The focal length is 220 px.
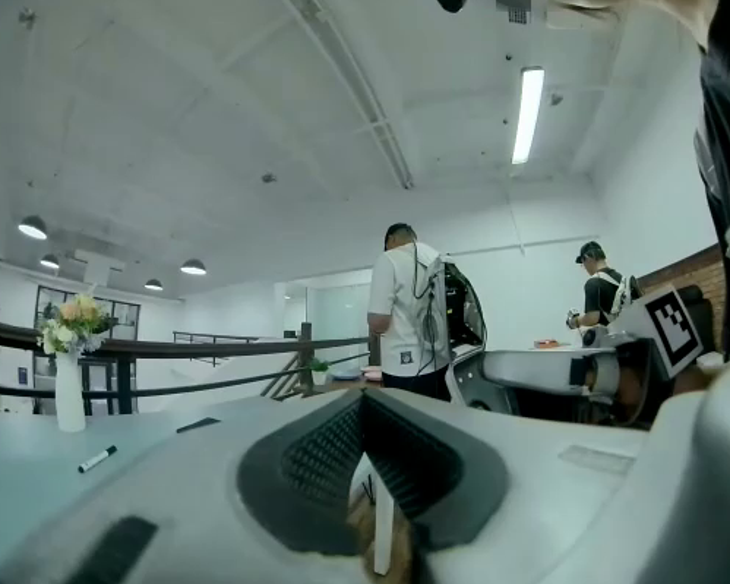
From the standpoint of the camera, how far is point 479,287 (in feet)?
9.365

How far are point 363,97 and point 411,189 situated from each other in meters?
1.708

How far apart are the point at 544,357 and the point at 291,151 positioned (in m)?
3.373

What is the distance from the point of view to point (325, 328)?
16.841ft

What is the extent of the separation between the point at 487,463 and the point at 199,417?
1009mm

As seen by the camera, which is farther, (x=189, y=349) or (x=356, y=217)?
(x=356, y=217)

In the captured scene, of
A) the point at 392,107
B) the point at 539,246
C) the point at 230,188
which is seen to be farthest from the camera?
the point at 230,188

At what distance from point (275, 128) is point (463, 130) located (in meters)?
2.333

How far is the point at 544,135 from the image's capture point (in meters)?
1.922

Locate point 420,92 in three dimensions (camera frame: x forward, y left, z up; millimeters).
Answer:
(1811, -601, 2092)

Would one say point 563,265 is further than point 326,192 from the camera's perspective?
No

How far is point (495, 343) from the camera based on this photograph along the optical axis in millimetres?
2693

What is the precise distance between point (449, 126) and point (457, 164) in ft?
2.414

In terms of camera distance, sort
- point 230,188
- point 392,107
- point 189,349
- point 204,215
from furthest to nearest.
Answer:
point 204,215 > point 230,188 > point 392,107 > point 189,349

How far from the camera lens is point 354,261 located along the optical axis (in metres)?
3.529

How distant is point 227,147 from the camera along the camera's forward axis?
2.395 m

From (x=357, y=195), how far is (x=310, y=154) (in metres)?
1.111

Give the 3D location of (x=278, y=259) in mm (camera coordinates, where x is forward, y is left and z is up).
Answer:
(4044, 1655, 614)

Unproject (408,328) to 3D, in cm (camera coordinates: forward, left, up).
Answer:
(108.8, -21.9, -18.3)

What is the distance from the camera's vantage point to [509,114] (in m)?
1.873

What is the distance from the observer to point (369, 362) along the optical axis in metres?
3.137

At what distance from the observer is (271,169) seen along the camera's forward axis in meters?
2.921

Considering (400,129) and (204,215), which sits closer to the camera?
(400,129)
